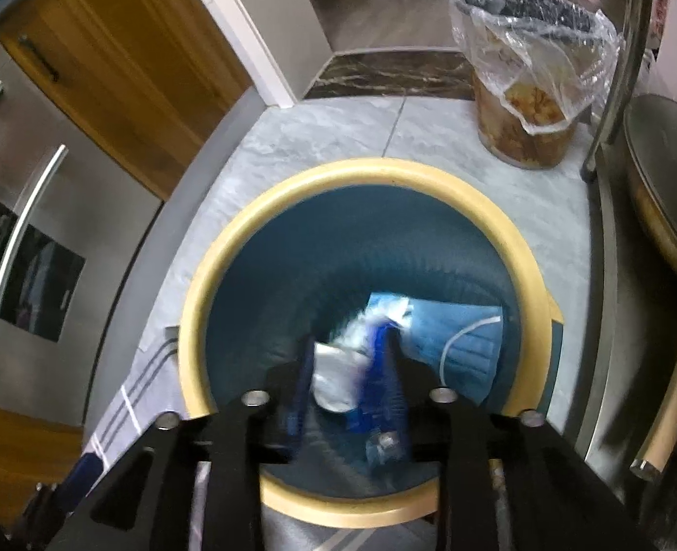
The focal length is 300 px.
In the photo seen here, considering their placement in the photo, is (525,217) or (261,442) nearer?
(261,442)

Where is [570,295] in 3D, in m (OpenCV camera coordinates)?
(0.351, 0.033, 0.353)

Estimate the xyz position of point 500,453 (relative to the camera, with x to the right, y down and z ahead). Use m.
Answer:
(0.044, 0.050, 0.063)

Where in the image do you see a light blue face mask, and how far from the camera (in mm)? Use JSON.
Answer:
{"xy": [467, 335], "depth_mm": 227}

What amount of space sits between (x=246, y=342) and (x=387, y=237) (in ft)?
0.54

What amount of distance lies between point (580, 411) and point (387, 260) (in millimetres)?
360

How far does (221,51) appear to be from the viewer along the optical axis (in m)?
0.58

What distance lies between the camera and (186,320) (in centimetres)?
21.1

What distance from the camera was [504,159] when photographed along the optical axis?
0.46 meters

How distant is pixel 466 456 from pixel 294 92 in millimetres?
892

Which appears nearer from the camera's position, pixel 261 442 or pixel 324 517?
pixel 261 442

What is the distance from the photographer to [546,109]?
1.015ft

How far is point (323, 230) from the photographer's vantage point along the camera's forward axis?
0.27m

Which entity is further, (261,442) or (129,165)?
(129,165)

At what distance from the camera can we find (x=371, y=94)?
66.8 cm

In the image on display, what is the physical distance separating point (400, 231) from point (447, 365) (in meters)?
0.13

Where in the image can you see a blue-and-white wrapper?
(345, 369)

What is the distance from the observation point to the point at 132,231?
1.774ft

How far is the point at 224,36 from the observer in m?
0.56
